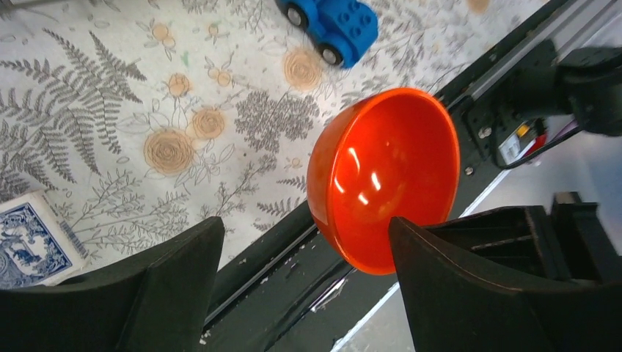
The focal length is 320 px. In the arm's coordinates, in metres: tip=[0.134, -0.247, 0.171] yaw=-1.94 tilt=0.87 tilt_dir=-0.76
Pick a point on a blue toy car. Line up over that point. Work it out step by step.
Blue toy car: at (337, 22)
Where the gripper would land: (239, 185)
Offset right in the picture ≈ 0.081 m
Offset up in the picture ≈ 0.147 m
Picture right, in the arm's axes = (cos(yaw), sin(yaw)) = (cos(-1.94), sin(-1.94)) = (-0.361, -0.933)
Picture up, in the arm's axes = (-sin(yaw), cos(yaw)) = (0.933, -0.361)
Move = offset right * picture right + offset up * picture up = 0.081 * (-0.361, -0.933) + 0.147 * (0.933, -0.361) = (0.108, -0.129) m
Target = tip + move = (0.134, -0.247) + (0.108, -0.129) = (0.242, -0.376) m
Length of the move = sqrt(0.108^2 + (-0.129)^2) = 0.168 m
Lined up to begin with (within 0.02 m)? 0.168 >= 0.02, so no
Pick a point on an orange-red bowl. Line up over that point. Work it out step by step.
Orange-red bowl: at (383, 174)
Where the gripper would land: (239, 185)
Offset right in the picture ≈ 0.081 m
Offset up in the picture ≈ 0.015 m
Picture right, in the arm's axes = (cos(yaw), sin(yaw)) = (cos(-1.94), sin(-1.94)) = (-0.361, -0.933)
Picture up, in the arm's axes = (-sin(yaw), cos(yaw)) = (0.933, -0.361)
Move = offset right * picture right + offset up * picture up = 0.081 * (-0.361, -0.933) + 0.015 * (0.933, -0.361) = (-0.015, -0.081) m
Target = tip + move = (0.134, -0.247) + (-0.015, -0.081) = (0.119, -0.328) m
Length of the move = sqrt((-0.015)^2 + (-0.081)^2) = 0.082 m
Lined up to begin with (within 0.02 m)? 0.082 >= 0.02, so no
